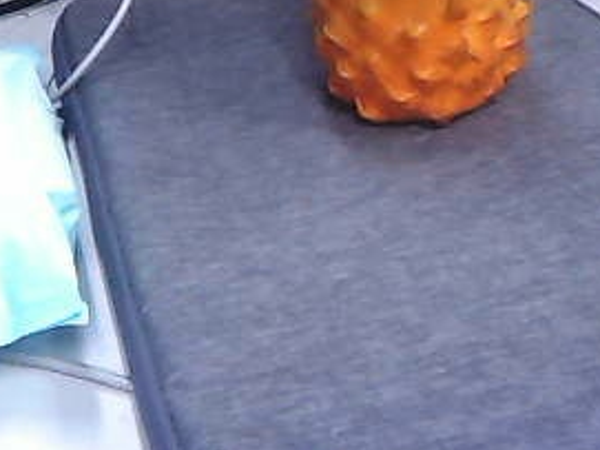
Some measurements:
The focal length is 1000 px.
Find the depth of the spot at pixel <213, 118>. [inches] Answer: 17.5
For this image, determine the depth of the spot at pixel <474, 80>. [inches] Answer: 16.6
How much farther than the spot at pixel <160, 366> is the spot at pixel <483, 229> from the camera, in inches? Answer: 2.0
Please report the distance between the lens and the spot at pixel <395, 205>. [inches] Answer: 14.9
